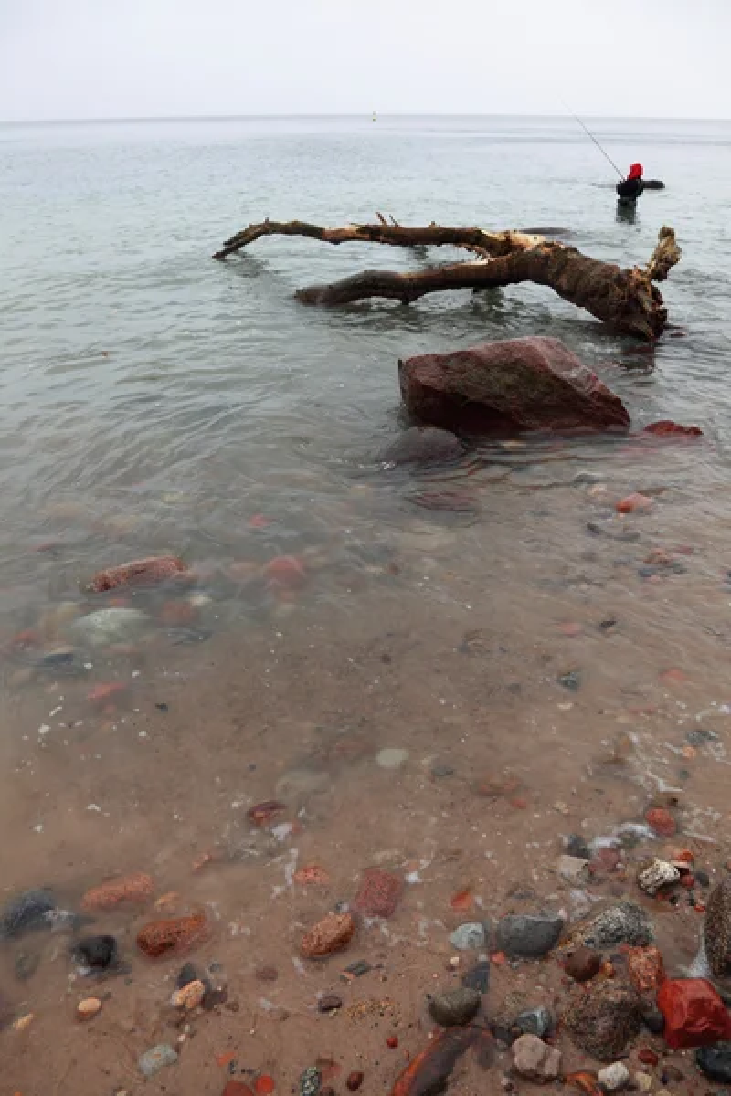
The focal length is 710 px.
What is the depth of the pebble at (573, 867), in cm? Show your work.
Opposite edges: (556, 869), (587, 869)
Real size: about 15.9 cm
Apparent size = 587 - 556 = 31 px
Depth = focal length * real size / apparent size = 710 * 15.9 / 31 = 364.2 cm
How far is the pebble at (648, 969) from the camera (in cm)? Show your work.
Opposite edges: (646, 946), (646, 993)
Real size: about 20.7 cm
Apparent size = 993 - 946 = 47 px
Depth = focal length * real size / apparent size = 710 * 20.7 / 47 = 312.7 cm
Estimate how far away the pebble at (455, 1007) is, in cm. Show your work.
Opposite edges: (428, 1007), (480, 1007)
Real size: about 22.5 cm
Apparent size = 480 - 428 = 52 px
Depth = focal length * real size / apparent size = 710 * 22.5 / 52 = 307.2 cm
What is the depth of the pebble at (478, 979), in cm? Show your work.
Opposite edges: (483, 960), (483, 994)
Real size: about 15.3 cm
Apparent size = 994 - 960 = 34 px
Depth = focal length * real size / apparent size = 710 * 15.3 / 34 = 319.5 cm
